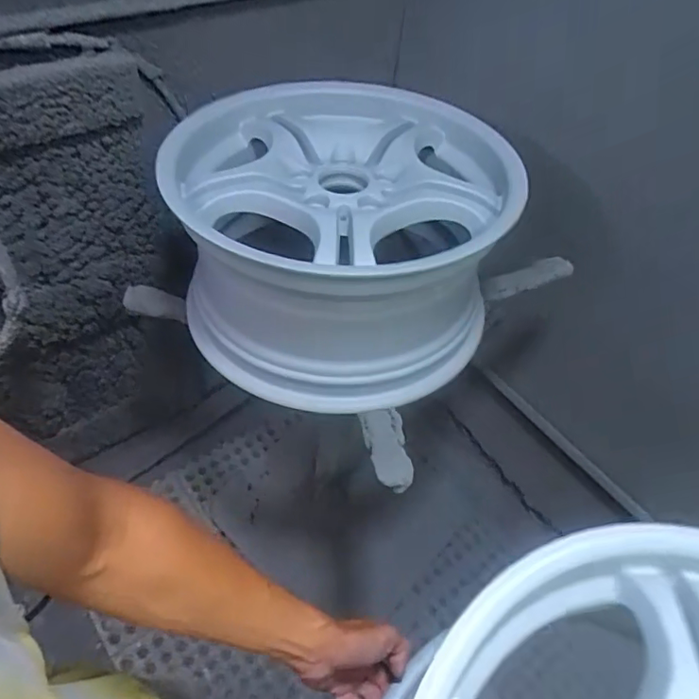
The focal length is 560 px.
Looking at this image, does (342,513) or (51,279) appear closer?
(51,279)

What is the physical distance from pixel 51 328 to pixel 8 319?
19.6cm

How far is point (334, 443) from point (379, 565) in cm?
31.5

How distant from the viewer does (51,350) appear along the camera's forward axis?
1.052 meters

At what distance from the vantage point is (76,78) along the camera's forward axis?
31.02 inches

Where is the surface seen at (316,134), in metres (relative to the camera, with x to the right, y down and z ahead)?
(-0.049, -0.320, 0.836)

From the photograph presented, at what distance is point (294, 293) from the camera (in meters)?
0.635

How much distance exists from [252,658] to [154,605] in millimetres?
900

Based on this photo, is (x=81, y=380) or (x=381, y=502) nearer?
(x=81, y=380)

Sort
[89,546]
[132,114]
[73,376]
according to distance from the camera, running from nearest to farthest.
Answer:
[89,546], [132,114], [73,376]

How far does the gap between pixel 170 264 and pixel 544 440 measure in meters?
0.941

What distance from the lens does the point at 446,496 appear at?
1.435 meters

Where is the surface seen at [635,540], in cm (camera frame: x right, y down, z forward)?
(22.9, 15.3, 44.9)

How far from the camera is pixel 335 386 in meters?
0.733

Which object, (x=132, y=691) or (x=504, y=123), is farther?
(x=504, y=123)

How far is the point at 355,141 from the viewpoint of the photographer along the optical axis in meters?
0.796

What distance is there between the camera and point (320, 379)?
0.728 m

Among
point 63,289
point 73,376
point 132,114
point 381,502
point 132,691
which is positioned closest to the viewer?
point 132,691

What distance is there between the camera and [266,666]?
1164 millimetres

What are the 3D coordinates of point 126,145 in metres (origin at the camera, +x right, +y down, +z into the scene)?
(-0.362, -0.330, 0.910)

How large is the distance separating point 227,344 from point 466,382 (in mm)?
827

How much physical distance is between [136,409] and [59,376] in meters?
0.254

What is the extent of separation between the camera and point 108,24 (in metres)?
0.805
